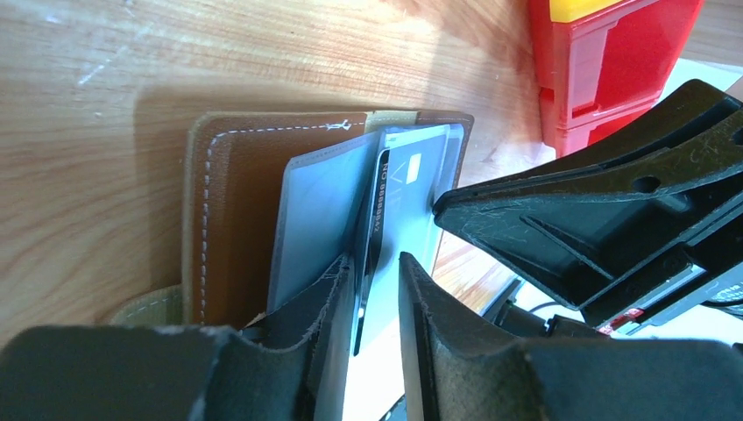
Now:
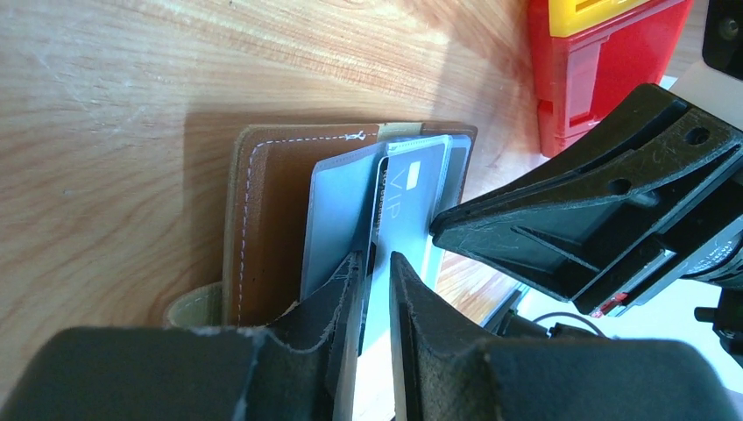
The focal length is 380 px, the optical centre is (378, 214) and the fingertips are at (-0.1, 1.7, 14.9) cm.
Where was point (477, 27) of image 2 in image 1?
[466, 12]
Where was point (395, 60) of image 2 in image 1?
[365, 56]
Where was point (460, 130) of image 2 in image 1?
[456, 119]
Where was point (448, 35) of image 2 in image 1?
[431, 23]
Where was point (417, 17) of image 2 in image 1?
[391, 5]
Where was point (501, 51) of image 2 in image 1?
[497, 37]
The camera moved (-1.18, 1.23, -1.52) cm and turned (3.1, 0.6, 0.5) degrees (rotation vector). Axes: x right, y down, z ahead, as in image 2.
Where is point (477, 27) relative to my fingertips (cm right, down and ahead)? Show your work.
Match in image 1: (466, 12)
Lens distortion: small
Without the rotation = (466, 12) rotated by (-3.1, -0.6, -0.5) degrees = (458, 37)
Shift in x = 458 - 477 = -19 px
Pixels from centre = 458 - 378 = 80 px
Depth = (focal length * move right - pixels from centre * move ahead) / shift = (380 * (-1.18) - 80 * (-1.52)) / (-19) = (-448.4 - (-121.6)) / (-19) = -326.8 / (-19) = 17.2 cm
Right of the camera = (x - centre x) * depth / focal length = (477 - 378) * 17.2 / 380 = 4.5 cm
Down from the camera = (y - centre y) * depth / focal length = (27 - 214) * 17.2 / 380 = -8.5 cm
Offset = (right, down, depth) - fingertips = (4.5, -8.5, 17.2) - (-0.1, 1.7, 14.9) = (4.6, -10.2, 2.3) cm
Between the fingers? no
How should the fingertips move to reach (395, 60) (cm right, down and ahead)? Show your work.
Match in image 1: (365, 56)
Lens distortion: small
Without the rotation = (365, 56) rotated by (-3.1, -0.6, -0.5) degrees = (360, 80)
Shift in x = 360 - 395 = -35 px
Pixels from centre = 360 - 378 = -18 px
Depth = (focal length * move right - pixels from centre * move ahead) / shift = (380 * (-1.18) - (-18) * (-1.52)) / (-35) = (-448.4 - 27.36) / (-35) = -475.76 / (-35) = 13.6 cm
Right of the camera = (x - centre x) * depth / focal length = (395 - 378) * 13.6 / 380 = 0.6 cm
Down from the camera = (y - centre y) * depth / focal length = (60 - 214) * 13.6 / 380 = -5.5 cm
Offset = (right, down, depth) - fingertips = (0.6, -5.5, 13.6) - (-0.1, 1.7, 14.9) = (0.7, -7.2, -1.3) cm
Between the fingers? no
